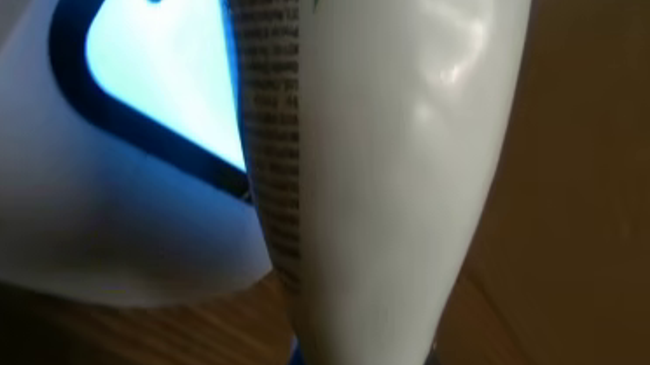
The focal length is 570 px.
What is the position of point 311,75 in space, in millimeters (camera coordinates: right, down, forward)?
(-1, -11, 61)

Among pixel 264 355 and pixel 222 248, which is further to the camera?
pixel 264 355

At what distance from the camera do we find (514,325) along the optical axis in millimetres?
452

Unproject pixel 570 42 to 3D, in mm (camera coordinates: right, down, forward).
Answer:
(111, -63, 247)

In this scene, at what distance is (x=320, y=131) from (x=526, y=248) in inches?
14.71

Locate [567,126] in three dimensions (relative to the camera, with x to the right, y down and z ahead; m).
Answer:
(0.129, -0.030, 0.291)

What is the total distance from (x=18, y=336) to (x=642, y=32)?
251 mm

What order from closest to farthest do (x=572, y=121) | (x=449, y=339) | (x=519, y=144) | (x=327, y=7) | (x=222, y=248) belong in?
(x=327, y=7)
(x=222, y=248)
(x=572, y=121)
(x=519, y=144)
(x=449, y=339)

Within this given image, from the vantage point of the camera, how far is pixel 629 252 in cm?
36.6

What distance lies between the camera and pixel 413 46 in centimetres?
6.0

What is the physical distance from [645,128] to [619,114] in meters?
0.02

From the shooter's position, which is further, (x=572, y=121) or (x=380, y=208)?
(x=572, y=121)

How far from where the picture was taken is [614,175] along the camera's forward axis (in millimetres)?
312

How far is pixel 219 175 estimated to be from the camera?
12.4 centimetres

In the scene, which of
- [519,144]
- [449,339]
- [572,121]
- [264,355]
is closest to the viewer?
[264,355]

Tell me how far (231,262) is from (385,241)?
86 mm

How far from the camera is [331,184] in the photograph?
0.06 metres

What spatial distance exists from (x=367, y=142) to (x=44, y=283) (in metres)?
0.12

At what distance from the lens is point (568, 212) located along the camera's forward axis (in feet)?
1.16

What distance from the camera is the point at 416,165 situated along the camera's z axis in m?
0.06

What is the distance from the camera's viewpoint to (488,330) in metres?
0.41

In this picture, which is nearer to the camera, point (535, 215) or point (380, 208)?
point (380, 208)

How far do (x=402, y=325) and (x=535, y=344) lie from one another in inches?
18.87
